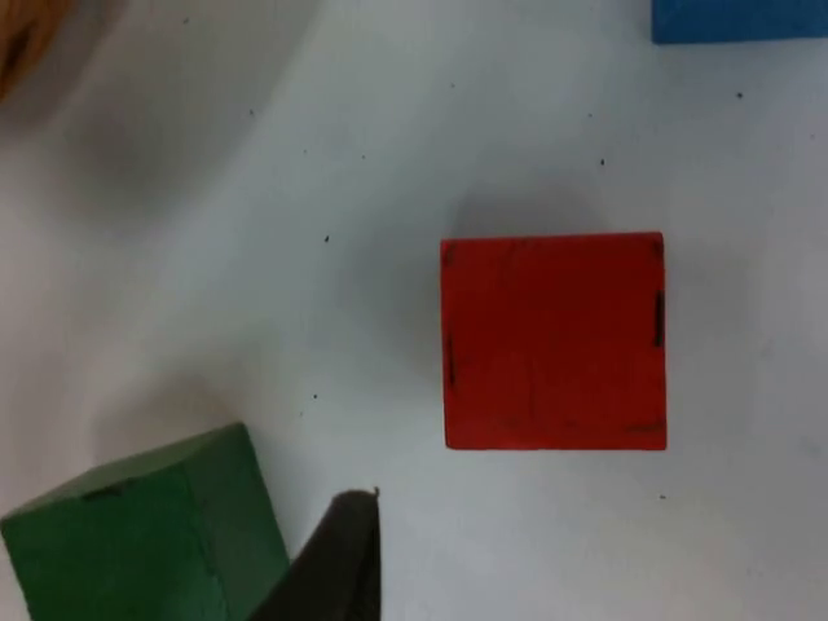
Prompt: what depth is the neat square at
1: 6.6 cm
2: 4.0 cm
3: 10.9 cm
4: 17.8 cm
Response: 4: 17.8 cm

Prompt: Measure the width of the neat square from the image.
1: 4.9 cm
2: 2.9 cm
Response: 1: 4.9 cm

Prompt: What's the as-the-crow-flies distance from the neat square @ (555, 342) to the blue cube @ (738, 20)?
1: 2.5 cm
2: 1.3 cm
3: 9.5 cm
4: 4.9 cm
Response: 3: 9.5 cm

